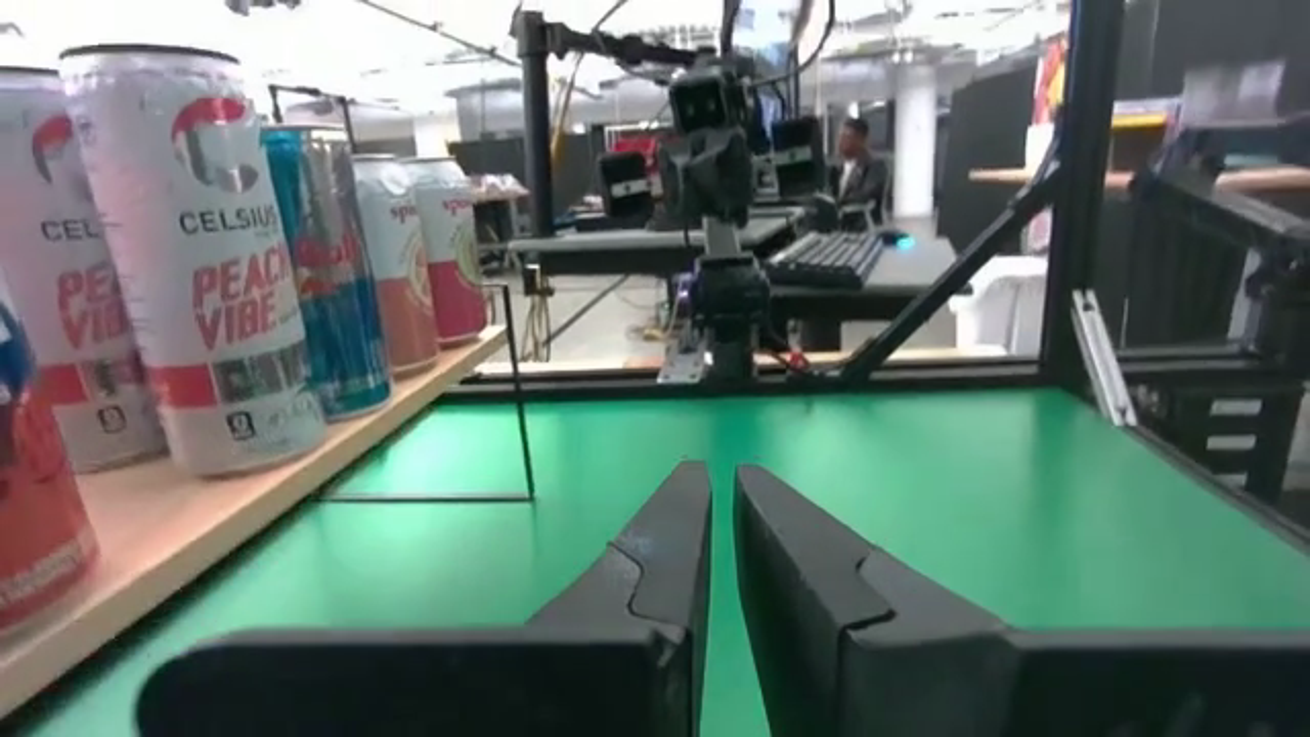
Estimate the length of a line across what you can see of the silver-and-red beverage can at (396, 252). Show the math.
Real size ≈ 12.3 cm
Endpoints: (377, 153), (420, 368)
Size in pixels = √((420 − 377)² + (368 − 153)²) = 219 px
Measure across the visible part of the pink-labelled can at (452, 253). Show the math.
Real size ≈ 11.7 cm
Endpoints: (435, 158), (468, 337)
Size in pixels = √((468 − 435)² + (337 − 158)²) = 182 px
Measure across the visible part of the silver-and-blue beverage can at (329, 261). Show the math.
Real size ≈ 13.2 cm
Endpoints: (302, 125), (359, 413)
Size in pixels = √((359 − 302)² + (413 − 125)²) = 294 px
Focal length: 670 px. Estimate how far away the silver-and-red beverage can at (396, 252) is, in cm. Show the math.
Depth = focal length × real size / size in pixels = 670 × 12.3 / 219 = 37.6 cm
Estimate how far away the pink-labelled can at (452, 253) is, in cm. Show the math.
Depth = focal length × real size / size in pixels = 670 × 11.7 / 182 = 43.1 cm
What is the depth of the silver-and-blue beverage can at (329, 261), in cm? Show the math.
Depth = focal length × real size / size in pixels = 670 × 13.2 / 294 = 30.1 cm
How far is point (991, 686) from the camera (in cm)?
3.7
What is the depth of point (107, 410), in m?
0.271
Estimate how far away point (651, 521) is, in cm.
8.1
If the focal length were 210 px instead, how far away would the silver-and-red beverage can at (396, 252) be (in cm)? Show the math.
Depth = focal length × real size / size in pixels = 210 × 12.3 / 219 = 11.8 cm
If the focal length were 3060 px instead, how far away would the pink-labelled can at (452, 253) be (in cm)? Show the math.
Depth = focal length × real size / size in pixels = 3060 × 11.7 / 182 = 196.7 cm
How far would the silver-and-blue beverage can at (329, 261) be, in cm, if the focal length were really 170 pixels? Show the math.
Depth = focal length × real size / size in pixels = 170 × 13.2 / 294 = 7.6 cm
